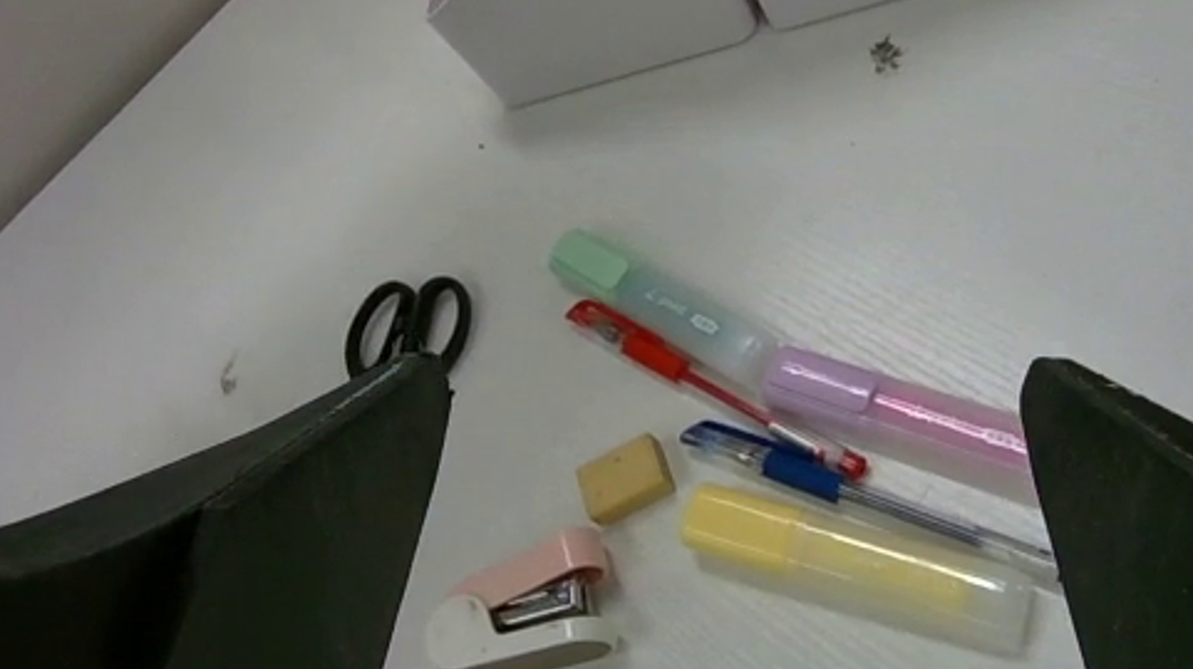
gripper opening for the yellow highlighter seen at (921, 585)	29 mm
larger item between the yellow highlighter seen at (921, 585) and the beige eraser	The yellow highlighter
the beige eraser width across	23 mm
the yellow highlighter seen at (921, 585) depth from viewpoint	303 mm
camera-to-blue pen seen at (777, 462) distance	346 mm
